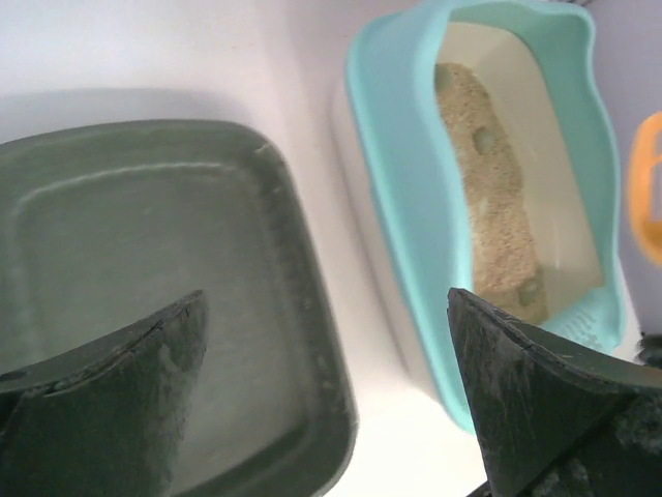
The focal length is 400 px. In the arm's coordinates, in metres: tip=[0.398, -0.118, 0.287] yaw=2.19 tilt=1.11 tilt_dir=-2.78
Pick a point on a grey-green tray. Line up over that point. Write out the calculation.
Grey-green tray: pixel (127, 216)
Where the gripper would land: (205, 312)
Offset right in the image ≈ -0.074 m
Offset up in the image ≈ 0.086 m
Image right, in the arm's axes = (cos(yaw), sin(yaw)) = (cos(2.19), sin(2.19)) = (-0.580, 0.814)
Image up, in the arm's axes = (-sin(yaw), cos(yaw)) = (-0.814, -0.580)
Move = offset right * image right + offset up * image up = -0.074 * (-0.580, 0.814) + 0.086 * (-0.814, -0.580) = (-0.027, -0.110) m
New position = tip + move = (0.398, -0.118) + (-0.027, -0.110) = (0.371, -0.228) m
Length of the move = sqrt((-0.027)^2 + (-0.110)^2) = 0.113 m
Already lined up (within 0.02 m)? 0.113 >= 0.02, so no
